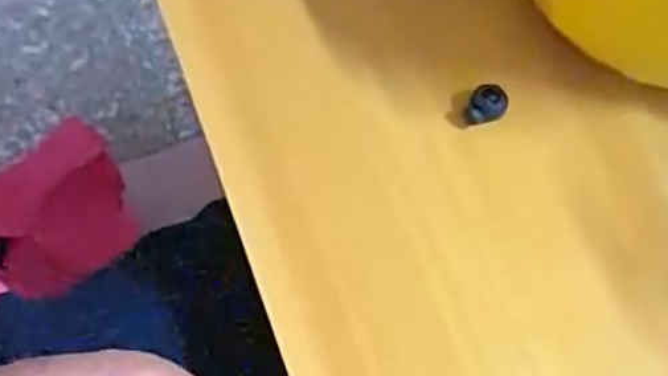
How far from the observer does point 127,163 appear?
97.2 centimetres

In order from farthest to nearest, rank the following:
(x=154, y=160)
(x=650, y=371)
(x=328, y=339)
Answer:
(x=154, y=160) → (x=328, y=339) → (x=650, y=371)

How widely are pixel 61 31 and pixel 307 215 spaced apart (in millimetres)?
739

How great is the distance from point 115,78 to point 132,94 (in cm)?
3.2

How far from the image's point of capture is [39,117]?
3.251 ft

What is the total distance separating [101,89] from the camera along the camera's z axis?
3.311 feet

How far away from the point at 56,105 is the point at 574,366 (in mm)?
807

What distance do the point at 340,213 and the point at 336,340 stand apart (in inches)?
2.42

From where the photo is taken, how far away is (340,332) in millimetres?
391

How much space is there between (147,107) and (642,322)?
0.763 m

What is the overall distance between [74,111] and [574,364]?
78.7 cm

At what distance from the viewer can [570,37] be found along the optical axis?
350 millimetres

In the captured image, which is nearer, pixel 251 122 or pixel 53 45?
pixel 251 122

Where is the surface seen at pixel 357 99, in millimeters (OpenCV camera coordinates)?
(12, -41, 393)

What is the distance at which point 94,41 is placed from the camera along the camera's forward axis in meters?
1.041

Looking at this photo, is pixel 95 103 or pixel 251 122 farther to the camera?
pixel 95 103

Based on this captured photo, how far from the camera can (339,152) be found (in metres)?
0.398

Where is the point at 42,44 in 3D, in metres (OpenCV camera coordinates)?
(-0.351, -0.172, 1.041)

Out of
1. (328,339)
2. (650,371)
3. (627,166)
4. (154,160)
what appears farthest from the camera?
(154,160)

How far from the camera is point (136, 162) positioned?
971 mm

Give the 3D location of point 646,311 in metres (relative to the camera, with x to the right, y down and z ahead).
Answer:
(0.128, 0.050, 0.325)

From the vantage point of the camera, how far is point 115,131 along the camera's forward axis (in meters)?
0.976

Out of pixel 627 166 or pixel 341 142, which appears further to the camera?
pixel 341 142
